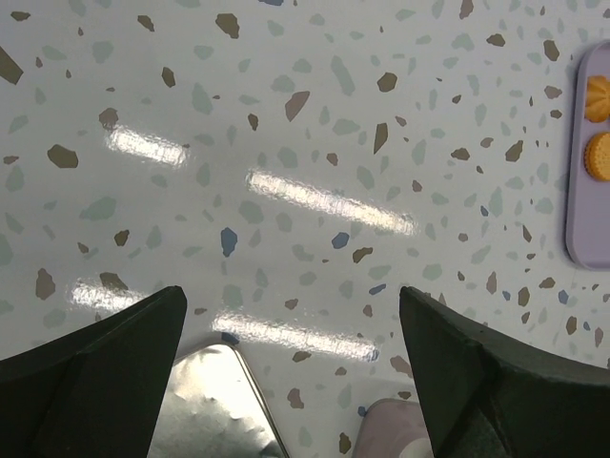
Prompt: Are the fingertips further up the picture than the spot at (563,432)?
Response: yes

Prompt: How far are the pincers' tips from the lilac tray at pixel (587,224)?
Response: ~36.1 cm

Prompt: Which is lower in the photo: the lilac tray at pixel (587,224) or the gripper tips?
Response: the gripper tips

